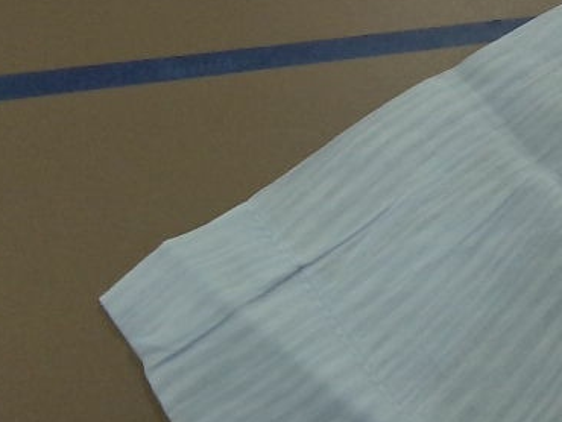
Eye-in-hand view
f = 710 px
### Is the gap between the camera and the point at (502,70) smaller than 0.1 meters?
No.

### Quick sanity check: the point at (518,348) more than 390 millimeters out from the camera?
No.

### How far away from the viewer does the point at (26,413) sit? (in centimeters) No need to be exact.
I'd say 18 centimeters.

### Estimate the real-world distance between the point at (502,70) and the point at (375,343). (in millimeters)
Looks like 110 millimeters.

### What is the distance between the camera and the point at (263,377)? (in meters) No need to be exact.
0.18 meters from the camera.

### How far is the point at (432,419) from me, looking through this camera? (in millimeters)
Roughly 177 millimeters from the viewpoint.

